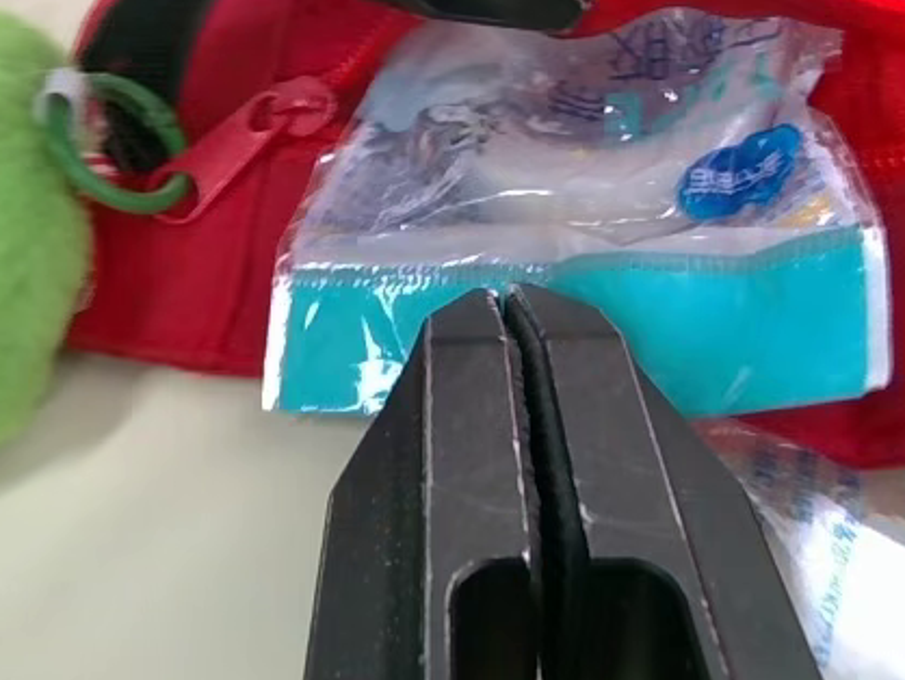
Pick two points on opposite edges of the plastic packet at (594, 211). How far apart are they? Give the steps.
True span ≈ 7.0 cm
Endpoints: (303, 209), (872, 213)
Span in pixels = √((872 − 303)² + (213 − 209)²) = 569 px
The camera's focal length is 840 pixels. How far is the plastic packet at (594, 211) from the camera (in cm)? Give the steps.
Distance from the camera = focal length × true span / span in pixels = 840 × 7.0 / 569 = 10.3 cm
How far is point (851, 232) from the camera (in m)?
0.088
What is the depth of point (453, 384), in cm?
6.9
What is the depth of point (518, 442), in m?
0.065
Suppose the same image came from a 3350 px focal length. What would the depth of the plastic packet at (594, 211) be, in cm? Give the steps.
Distance from the camera = focal length × true span / span in pixels = 3350 × 7.0 / 569 = 41.2 cm
